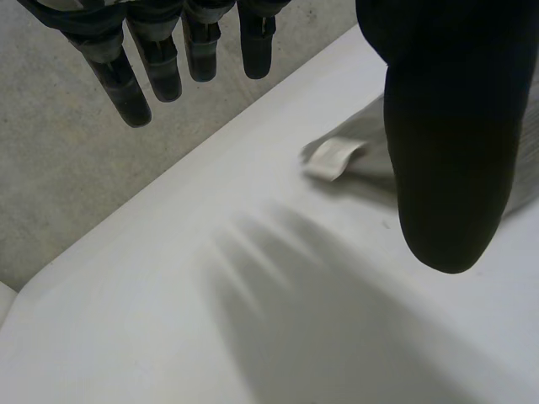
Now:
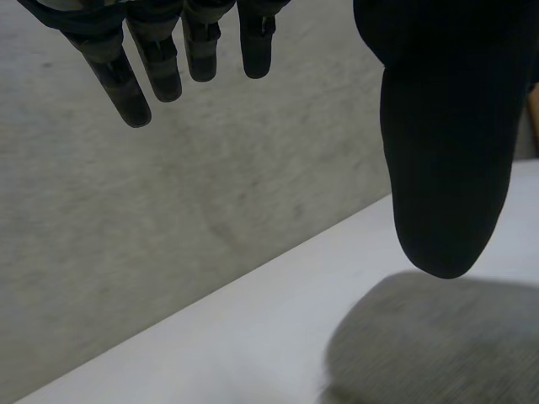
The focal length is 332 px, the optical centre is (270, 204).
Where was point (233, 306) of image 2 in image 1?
[265, 112]
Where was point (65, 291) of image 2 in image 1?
[104, 127]
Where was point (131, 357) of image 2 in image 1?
[183, 171]
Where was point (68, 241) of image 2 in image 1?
[90, 76]
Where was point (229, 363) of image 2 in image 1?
[275, 142]
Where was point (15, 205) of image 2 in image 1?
[23, 42]
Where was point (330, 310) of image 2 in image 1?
[363, 80]
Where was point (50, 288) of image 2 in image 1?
[90, 125]
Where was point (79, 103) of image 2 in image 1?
out of view
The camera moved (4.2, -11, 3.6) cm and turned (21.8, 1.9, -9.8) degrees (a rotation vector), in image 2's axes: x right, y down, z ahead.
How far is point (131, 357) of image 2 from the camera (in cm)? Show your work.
Match in image 1: (183, 171)
Lens distortion: small
Without the rotation = (183, 171) rotated by (-21.8, -1.9, 9.8) degrees = (165, 283)
Disparity in y = 283 - 357 = -74 px
Pixels from centre = 283 - 204 = 79 px
Depth = (focal length · move down - pixels from centre · move ahead) / disparity = (332 · (-11) - 79 · 3.6) / (-74) = (-3652 - 284.4) / (-74) = -3936.4 / (-74) = 53.2 cm
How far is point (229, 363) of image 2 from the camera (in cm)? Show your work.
Match in image 1: (275, 142)
Lens distortion: small
Without the rotation = (275, 142) rotated by (-21.8, -1.9, 9.8) degrees = (263, 270)
Disparity in y = 270 - 363 = -93 px
Pixels from centre = 270 - 204 = 66 px
Depth = (focal length · move down - pixels from centre · move ahead) / disparity = (332 · (-11) - 66 · 3.6) / (-93) = (-3652 - 237.6) / (-93) = -3889.6 / (-93) = 41.8 cm
